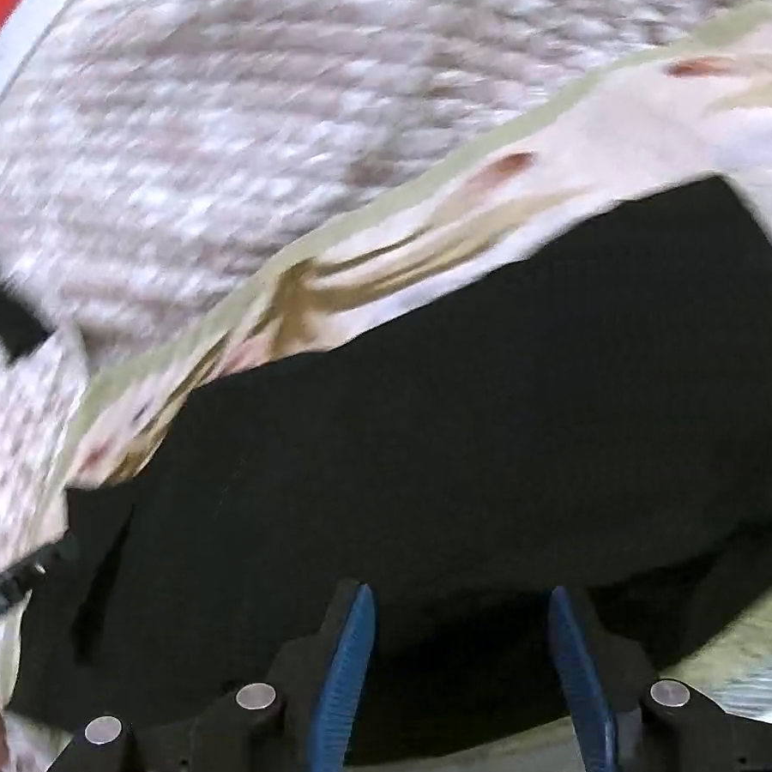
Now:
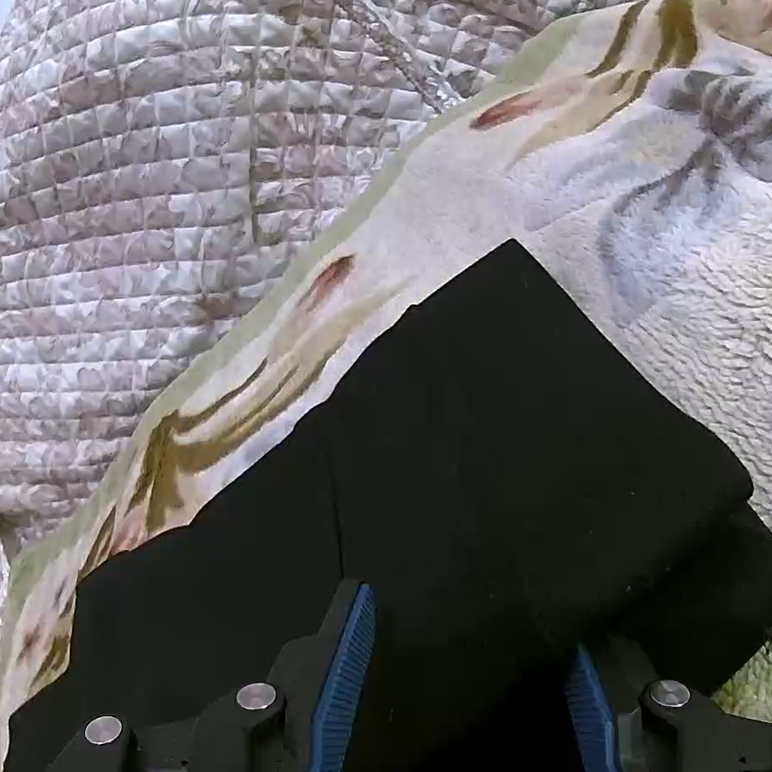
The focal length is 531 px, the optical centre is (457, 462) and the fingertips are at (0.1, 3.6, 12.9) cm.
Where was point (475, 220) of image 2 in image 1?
[664, 152]
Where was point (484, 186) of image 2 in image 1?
[675, 126]
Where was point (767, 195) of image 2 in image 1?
out of view
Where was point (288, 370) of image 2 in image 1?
[456, 237]
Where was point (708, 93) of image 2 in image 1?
out of view
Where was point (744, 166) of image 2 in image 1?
out of view
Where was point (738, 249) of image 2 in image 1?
out of view
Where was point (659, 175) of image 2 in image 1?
out of view
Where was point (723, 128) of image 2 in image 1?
out of view
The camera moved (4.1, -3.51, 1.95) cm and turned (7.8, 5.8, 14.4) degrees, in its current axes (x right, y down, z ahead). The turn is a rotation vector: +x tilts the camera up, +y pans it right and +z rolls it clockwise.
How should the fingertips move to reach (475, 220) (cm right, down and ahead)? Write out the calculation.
Same point in image 1: (664, 152)
Lens distortion: too large to triangulate
Depth ≈ 26.8 cm
Right of the camera ≈ 1.0 cm
Down from the camera ≈ -13.2 cm
Offset = (right, down, depth) − fingertips = (1.0, -13.2, 26.8) − (0.1, 3.6, 12.9) = (0.9, -16.8, 13.9) cm
Would closing now pinch that exact spot? no
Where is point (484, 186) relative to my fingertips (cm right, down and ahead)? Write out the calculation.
Same point in image 1: (675, 126)
Lens distortion: too large to triangulate
Depth ≈ 27.5 cm
Right of the camera ≈ 1.5 cm
Down from the camera ≈ -15.9 cm
Offset = (right, down, depth) − fingertips = (1.5, -15.9, 27.5) − (0.1, 3.6, 12.9) = (1.4, -19.5, 14.6) cm
Would closing now pinch that exact spot? no
